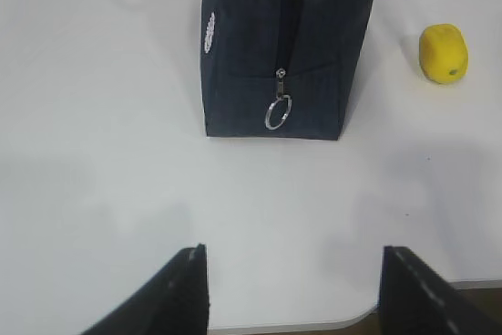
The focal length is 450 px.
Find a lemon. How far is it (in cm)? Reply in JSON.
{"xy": [443, 46], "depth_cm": 46.7}
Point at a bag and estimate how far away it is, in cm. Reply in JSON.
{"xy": [284, 20], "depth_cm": 31.1}
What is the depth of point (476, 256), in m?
0.38
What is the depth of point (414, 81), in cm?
48.4
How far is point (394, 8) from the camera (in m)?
0.55
